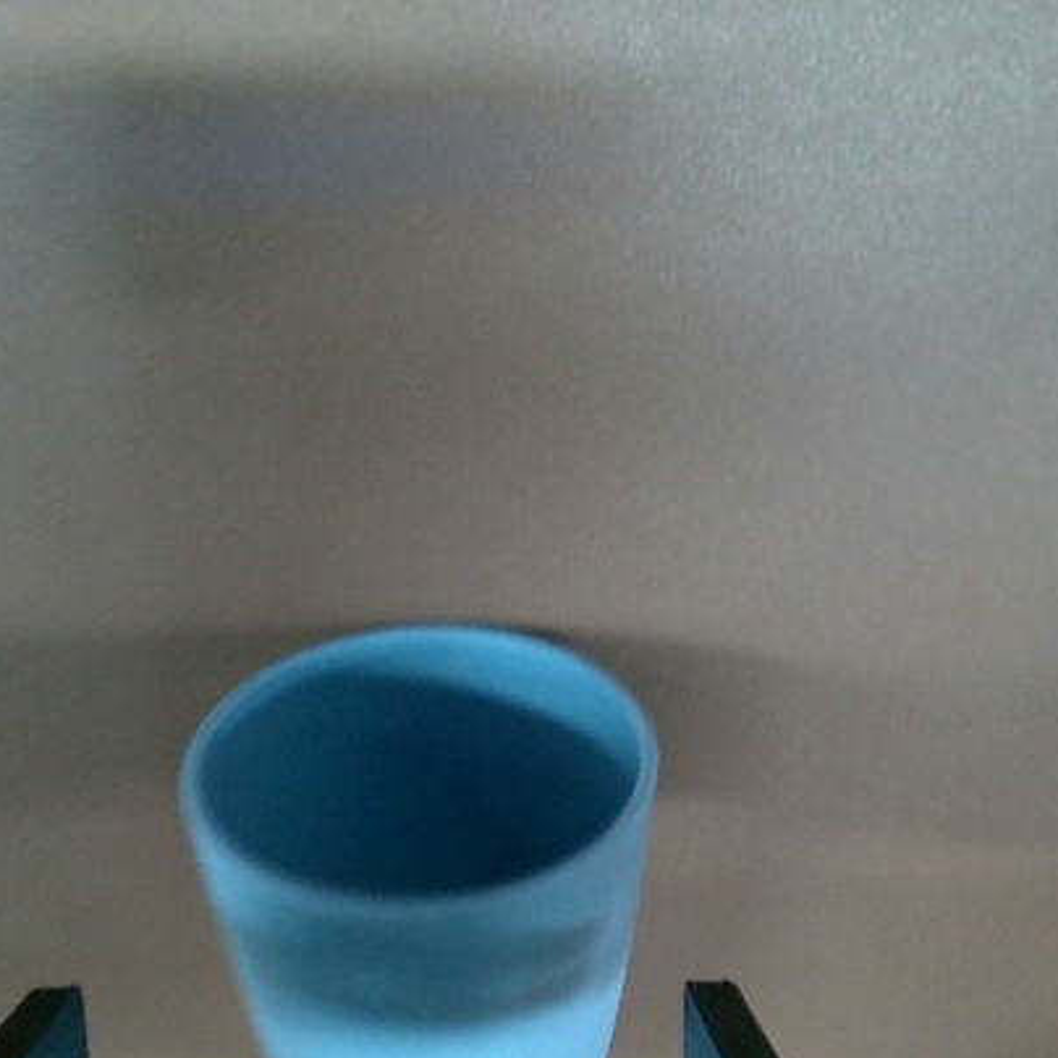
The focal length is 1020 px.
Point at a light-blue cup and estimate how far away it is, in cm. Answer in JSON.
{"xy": [415, 805], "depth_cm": 21.3}
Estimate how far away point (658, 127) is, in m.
0.157
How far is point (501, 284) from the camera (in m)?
0.170
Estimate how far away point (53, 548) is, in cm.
20.0
